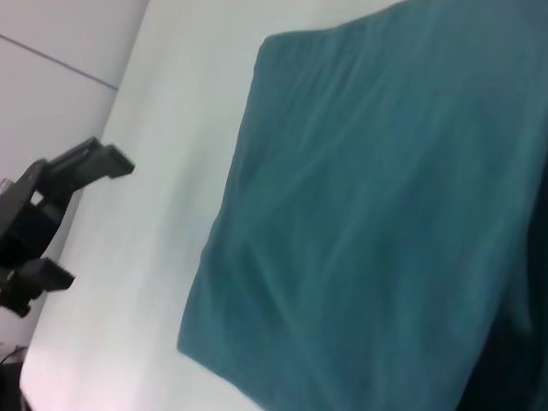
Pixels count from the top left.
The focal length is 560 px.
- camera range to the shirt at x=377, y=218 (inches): 12
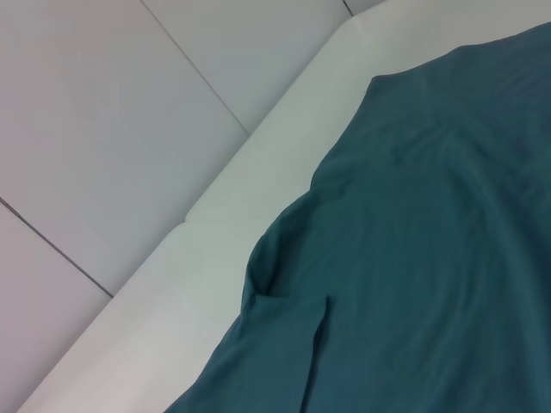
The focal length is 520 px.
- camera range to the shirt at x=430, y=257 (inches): 16
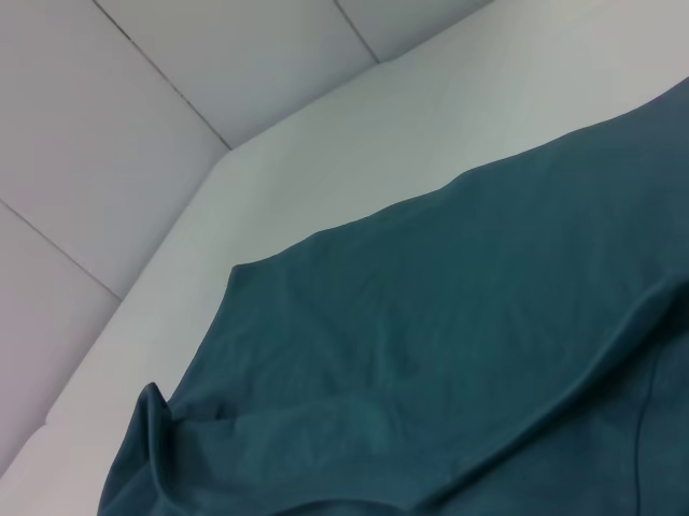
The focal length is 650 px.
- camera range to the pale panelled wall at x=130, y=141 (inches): 43
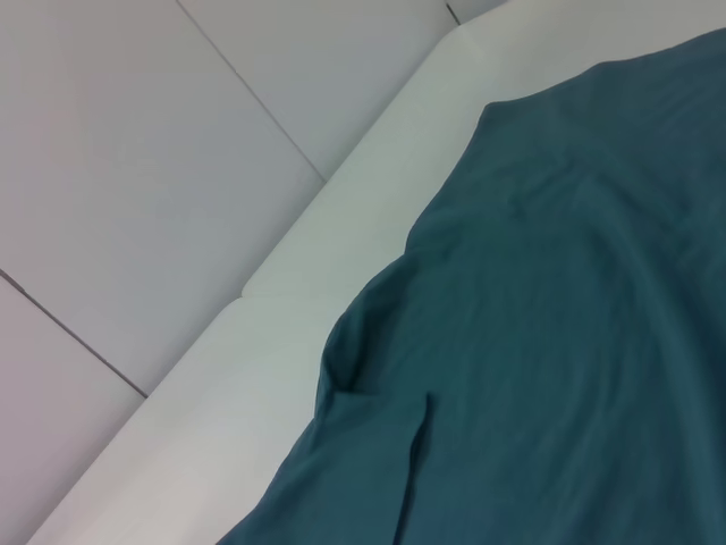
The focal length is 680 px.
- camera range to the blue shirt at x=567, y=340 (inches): 16
